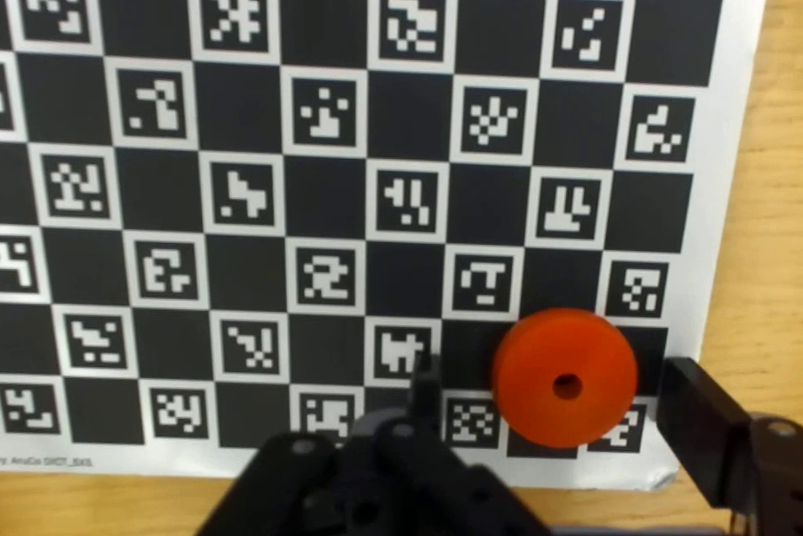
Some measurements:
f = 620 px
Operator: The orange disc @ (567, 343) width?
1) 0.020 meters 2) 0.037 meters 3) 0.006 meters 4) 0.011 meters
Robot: 2
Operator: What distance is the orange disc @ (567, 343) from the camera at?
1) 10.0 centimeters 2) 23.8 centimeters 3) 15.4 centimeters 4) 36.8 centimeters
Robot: 3
